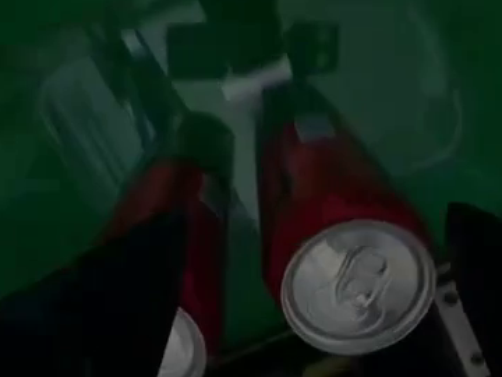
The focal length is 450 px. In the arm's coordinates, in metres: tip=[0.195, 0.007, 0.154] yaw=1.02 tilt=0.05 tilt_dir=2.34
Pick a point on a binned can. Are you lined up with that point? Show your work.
Binned can: pixel (349, 260)
Going straight down, the gripper lands at: (279, 88)
Offset right in the image ≈ 0.020 m
Offset up in the image ≈ -0.038 m
Image right, in the arm's axes = (cos(yaw), sin(yaw)) = (cos(1.02), sin(1.02)) = (0.523, 0.852)
Image up, in the arm's axes = (-sin(yaw), cos(yaw)) = (-0.852, 0.523)
Move = offset right · image right + offset up · image up = 0.020 · (0.523, 0.852) + (-0.038) · (-0.852, 0.523) = (0.043, -0.003) m
Goal = tip + move = (0.195, 0.007) + (0.043, -0.003) = (0.238, 0.004) m
Length of the move = √(0.043² + (-0.003)²) = 0.043 m
Lined up (within 0.02 m)? 0.043 ≥ 0.02, so no
